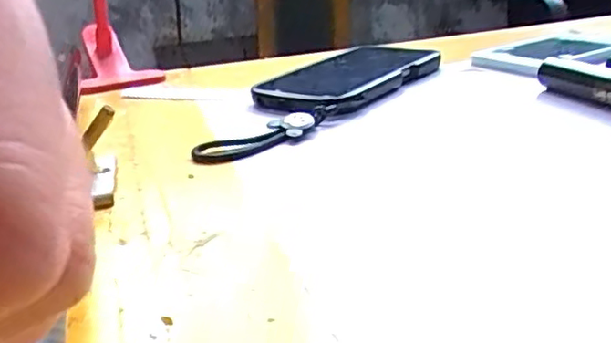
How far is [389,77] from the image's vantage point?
44.5cm

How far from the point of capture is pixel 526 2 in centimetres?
131.8

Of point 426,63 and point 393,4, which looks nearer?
point 426,63

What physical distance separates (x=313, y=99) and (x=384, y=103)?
5.9 cm

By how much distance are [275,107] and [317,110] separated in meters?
0.041

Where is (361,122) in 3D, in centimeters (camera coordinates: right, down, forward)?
(3.7, -3.2, 41.0)

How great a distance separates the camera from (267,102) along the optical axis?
0.424 metres

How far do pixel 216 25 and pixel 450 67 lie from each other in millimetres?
1027

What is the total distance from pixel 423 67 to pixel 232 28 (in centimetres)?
108.3

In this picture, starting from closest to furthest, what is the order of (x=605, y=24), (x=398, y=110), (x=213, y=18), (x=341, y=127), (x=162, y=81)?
(x=341, y=127)
(x=398, y=110)
(x=162, y=81)
(x=605, y=24)
(x=213, y=18)

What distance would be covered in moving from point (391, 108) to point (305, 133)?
0.101 metres

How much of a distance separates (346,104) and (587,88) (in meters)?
0.151

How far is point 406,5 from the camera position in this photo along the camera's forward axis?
5.011 feet

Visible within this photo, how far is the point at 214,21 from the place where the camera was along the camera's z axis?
1430 mm

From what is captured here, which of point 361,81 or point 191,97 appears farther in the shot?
point 191,97

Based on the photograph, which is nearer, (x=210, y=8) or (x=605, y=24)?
(x=605, y=24)

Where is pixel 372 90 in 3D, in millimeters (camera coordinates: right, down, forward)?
(45, -54, 422)

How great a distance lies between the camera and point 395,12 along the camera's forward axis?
1546 mm

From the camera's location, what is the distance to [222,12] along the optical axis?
1.439 metres

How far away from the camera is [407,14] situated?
1.559 metres

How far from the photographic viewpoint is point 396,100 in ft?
1.463

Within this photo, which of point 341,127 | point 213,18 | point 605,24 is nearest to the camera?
point 341,127

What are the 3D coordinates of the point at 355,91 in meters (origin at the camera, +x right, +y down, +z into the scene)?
(0.032, -0.052, 0.407)
